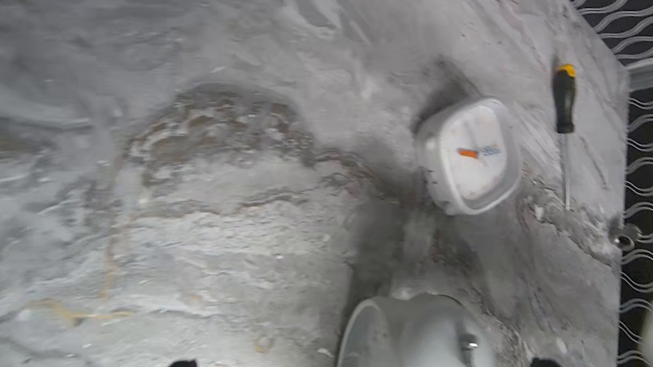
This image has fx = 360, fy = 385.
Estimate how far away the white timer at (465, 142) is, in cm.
31.3
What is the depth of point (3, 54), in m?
0.169
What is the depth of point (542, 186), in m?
0.478
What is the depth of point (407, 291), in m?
0.322
